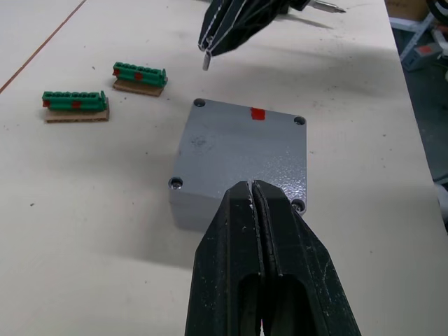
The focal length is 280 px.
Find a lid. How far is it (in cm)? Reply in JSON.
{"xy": [241, 150], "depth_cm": 16.2}
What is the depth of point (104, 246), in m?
0.179
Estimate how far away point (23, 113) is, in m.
0.232
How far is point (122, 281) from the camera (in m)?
0.169
